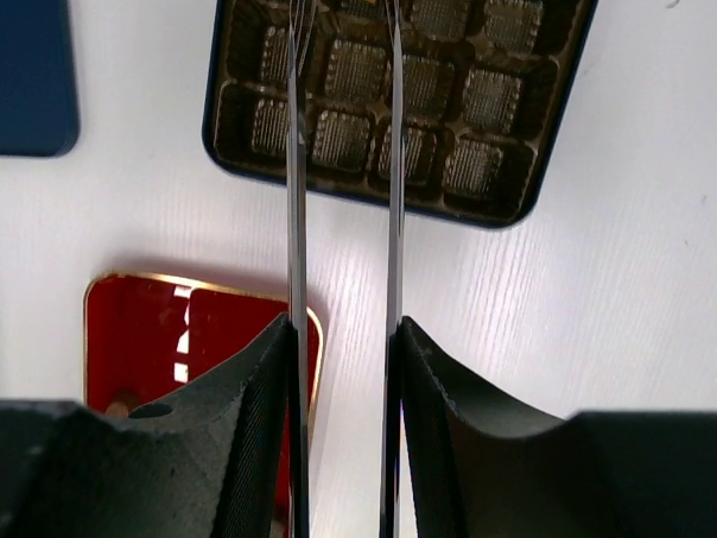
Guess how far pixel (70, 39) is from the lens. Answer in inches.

11.4

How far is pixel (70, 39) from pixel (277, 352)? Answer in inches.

11.5

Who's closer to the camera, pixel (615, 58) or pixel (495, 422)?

pixel (495, 422)

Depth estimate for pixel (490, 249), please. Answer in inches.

12.1

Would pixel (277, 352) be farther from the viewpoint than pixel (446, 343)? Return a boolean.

False

